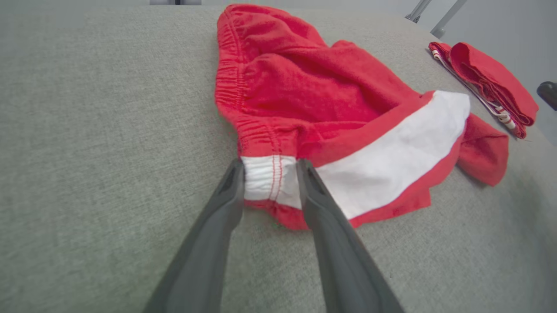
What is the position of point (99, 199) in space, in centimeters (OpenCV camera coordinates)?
(-9.1, 2.7, 10.3)

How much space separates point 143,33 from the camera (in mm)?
189

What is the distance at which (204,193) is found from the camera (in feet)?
0.391

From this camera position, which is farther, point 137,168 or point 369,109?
point 369,109

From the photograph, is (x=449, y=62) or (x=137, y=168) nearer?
(x=137, y=168)

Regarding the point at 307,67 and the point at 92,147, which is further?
the point at 307,67

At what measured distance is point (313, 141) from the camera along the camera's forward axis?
11.8 centimetres

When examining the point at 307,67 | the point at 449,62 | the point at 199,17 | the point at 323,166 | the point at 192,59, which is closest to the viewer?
the point at 323,166

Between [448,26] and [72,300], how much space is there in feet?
4.899

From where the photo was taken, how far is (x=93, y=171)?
0.110 metres

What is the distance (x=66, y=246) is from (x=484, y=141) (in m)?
0.293

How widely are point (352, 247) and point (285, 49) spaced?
0.130 m

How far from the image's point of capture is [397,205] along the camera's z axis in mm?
129

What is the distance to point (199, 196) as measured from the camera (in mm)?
117

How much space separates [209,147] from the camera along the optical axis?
0.445 feet

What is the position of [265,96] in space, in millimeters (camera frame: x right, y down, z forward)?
(-10, -33, 141)

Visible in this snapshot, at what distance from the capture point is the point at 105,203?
10.3 centimetres

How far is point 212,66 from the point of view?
7.13 inches

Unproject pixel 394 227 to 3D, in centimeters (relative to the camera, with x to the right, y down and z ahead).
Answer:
(7.8, 5.6, 14.5)

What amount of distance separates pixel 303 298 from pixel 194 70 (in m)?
0.174

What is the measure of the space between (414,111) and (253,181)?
11.7 centimetres

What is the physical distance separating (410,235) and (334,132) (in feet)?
0.305

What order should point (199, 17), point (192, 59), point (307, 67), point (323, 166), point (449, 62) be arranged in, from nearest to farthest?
point (323, 166) < point (307, 67) < point (192, 59) < point (199, 17) < point (449, 62)
